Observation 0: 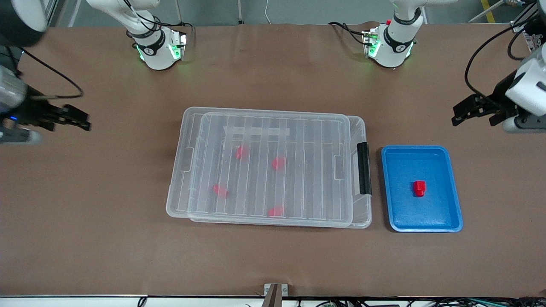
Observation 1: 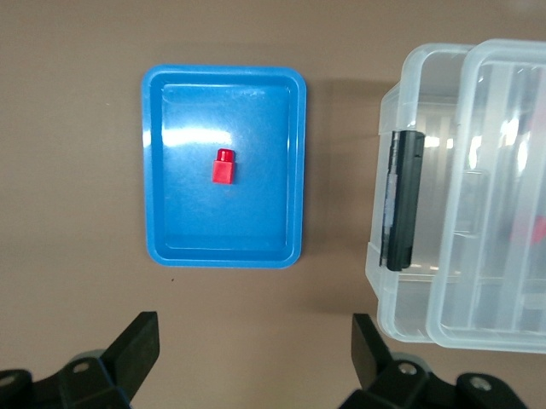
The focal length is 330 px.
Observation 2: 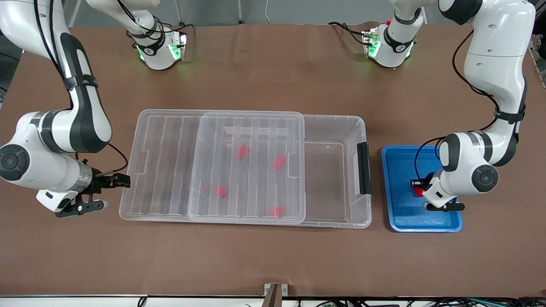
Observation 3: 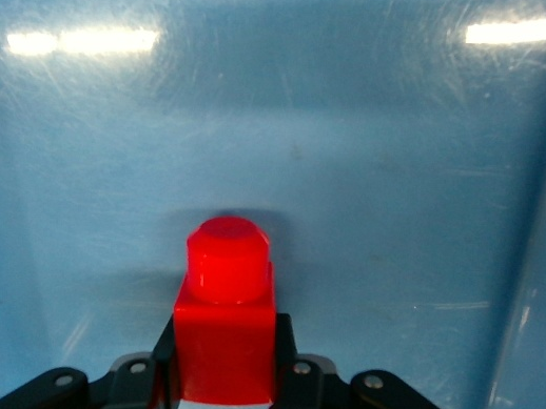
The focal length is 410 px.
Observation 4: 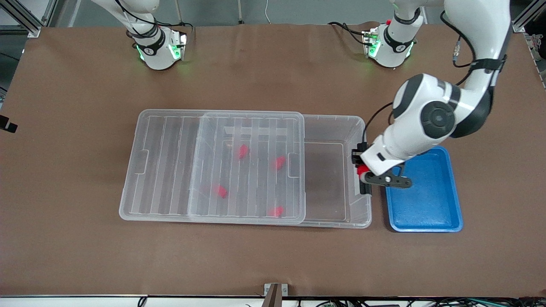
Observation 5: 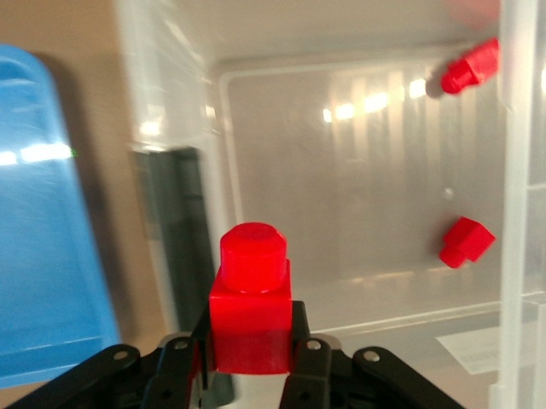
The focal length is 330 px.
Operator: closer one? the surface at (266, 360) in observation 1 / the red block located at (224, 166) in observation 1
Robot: The red block located at (224, 166) in observation 1.
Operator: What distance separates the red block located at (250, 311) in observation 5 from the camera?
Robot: 12.3 centimetres.
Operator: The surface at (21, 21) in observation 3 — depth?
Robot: 12.3 centimetres.
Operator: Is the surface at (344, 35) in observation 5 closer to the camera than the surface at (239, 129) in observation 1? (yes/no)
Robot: Yes.
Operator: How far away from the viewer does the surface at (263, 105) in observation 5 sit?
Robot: 34.2 centimetres.
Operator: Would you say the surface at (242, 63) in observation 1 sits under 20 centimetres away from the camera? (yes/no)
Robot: No.
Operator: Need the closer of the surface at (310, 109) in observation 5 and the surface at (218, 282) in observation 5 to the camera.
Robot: The surface at (218, 282) in observation 5.
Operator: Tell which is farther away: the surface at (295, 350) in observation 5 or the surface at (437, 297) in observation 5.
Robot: The surface at (437, 297) in observation 5.
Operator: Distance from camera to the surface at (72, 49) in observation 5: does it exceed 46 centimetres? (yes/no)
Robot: No.
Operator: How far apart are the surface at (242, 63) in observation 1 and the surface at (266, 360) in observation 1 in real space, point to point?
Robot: 54.1 centimetres.
